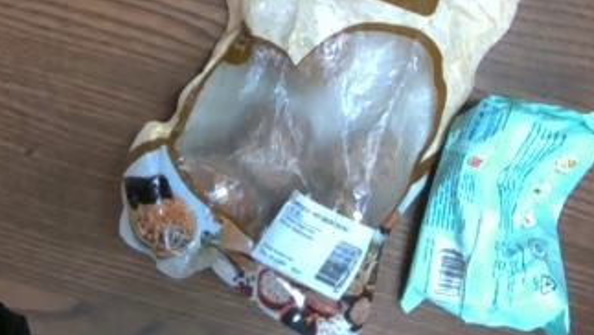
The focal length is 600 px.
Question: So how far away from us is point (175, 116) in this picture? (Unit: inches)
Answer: 11.2 inches.

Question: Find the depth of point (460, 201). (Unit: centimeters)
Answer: 29.0 centimeters.

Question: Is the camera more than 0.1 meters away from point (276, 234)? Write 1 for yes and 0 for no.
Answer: 1

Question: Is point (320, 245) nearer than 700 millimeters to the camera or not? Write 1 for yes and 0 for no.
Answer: 1

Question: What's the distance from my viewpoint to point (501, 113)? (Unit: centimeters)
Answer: 28.5 centimeters.

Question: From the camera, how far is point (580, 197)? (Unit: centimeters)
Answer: 32.4 centimeters.

